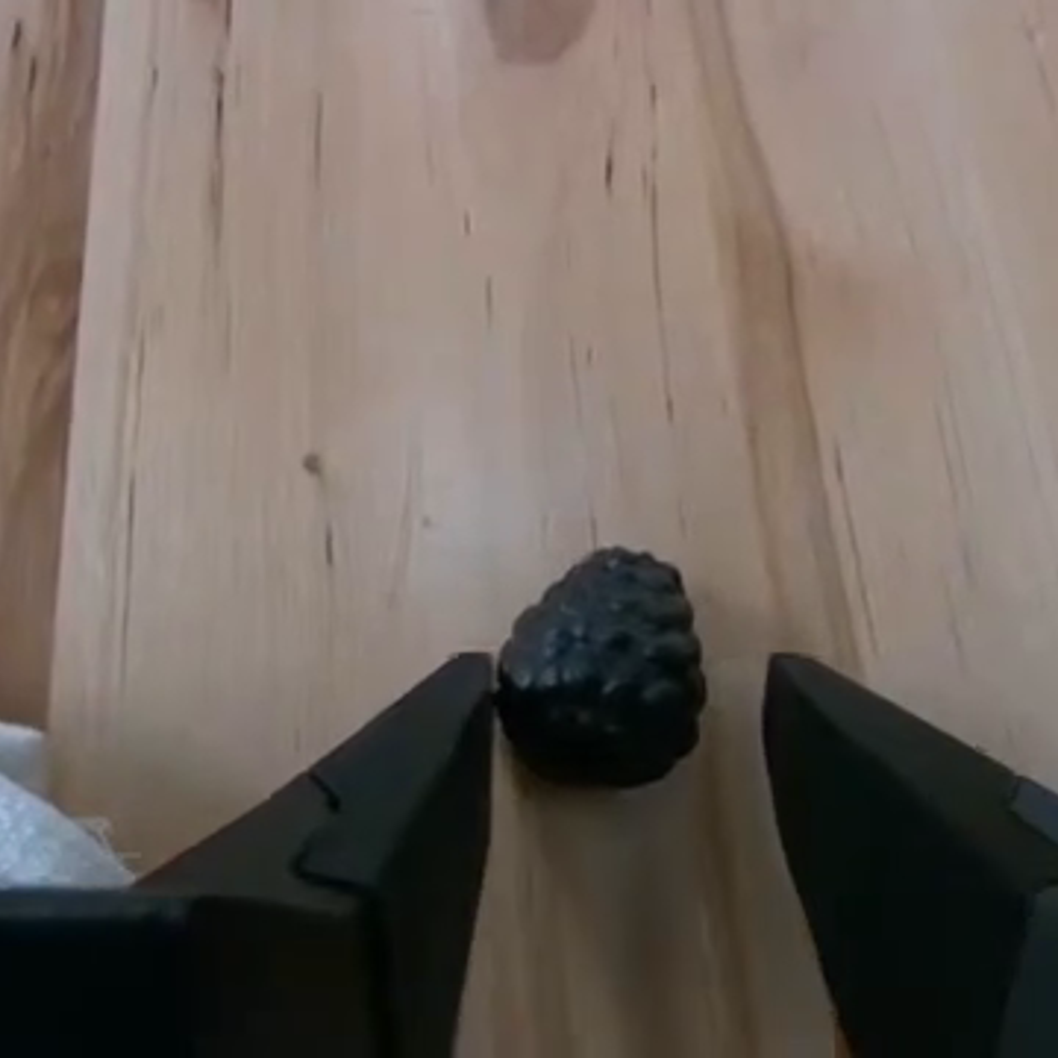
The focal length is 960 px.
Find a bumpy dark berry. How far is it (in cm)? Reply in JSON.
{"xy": [601, 656], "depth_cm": 10.4}
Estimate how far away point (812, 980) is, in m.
0.110
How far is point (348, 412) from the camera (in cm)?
12.7
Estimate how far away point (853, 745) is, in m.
0.082
